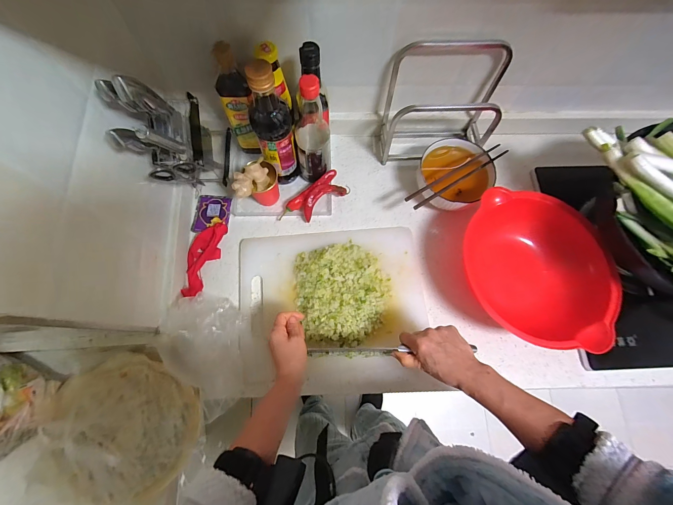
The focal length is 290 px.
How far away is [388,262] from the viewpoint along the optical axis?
0.611 meters

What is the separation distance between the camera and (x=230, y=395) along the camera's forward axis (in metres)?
0.525

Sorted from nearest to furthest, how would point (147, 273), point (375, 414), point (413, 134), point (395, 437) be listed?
point (395, 437) → point (147, 273) → point (413, 134) → point (375, 414)

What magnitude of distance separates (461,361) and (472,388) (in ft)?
0.122

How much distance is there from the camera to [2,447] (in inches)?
17.53

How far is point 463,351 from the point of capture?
427mm

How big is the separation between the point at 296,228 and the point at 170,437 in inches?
17.45

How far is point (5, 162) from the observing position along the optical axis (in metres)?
0.287

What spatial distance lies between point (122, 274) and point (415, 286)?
522 millimetres

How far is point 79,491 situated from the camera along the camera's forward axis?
1.511 ft

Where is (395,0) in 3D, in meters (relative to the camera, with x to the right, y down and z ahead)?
(0.097, -0.416, 0.476)

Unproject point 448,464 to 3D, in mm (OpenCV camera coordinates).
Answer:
(103, 195, 266)

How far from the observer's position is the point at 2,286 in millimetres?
285

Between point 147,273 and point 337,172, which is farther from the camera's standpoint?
point 337,172

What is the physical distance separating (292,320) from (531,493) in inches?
14.28

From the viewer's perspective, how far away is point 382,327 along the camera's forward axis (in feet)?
1.857

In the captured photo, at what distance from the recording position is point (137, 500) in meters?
0.477

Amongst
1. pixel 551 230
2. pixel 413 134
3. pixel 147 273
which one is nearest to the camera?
pixel 147 273

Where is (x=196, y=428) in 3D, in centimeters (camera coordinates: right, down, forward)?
(-24.6, 30.9, 50.7)

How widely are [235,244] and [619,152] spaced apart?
719mm

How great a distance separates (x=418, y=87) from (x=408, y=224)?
29.6 centimetres

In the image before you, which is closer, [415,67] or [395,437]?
[395,437]
